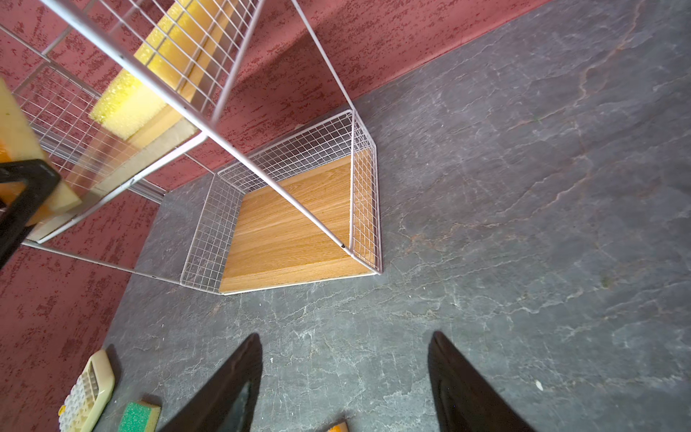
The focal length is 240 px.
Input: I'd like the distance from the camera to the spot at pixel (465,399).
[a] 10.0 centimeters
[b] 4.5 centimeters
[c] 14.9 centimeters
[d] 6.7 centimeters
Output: [d] 6.7 centimeters
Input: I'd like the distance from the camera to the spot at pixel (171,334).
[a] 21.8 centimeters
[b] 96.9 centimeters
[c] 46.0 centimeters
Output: [c] 46.0 centimeters
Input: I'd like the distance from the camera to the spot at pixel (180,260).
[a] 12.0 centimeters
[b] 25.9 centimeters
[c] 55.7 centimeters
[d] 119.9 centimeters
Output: [c] 55.7 centimeters
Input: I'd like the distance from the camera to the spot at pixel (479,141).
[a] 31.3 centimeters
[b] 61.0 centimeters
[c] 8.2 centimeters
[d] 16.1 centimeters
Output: [a] 31.3 centimeters
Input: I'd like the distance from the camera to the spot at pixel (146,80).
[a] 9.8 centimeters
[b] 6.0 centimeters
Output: [a] 9.8 centimeters
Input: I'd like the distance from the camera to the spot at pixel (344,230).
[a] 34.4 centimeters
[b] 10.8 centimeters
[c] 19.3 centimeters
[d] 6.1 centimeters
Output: [a] 34.4 centimeters
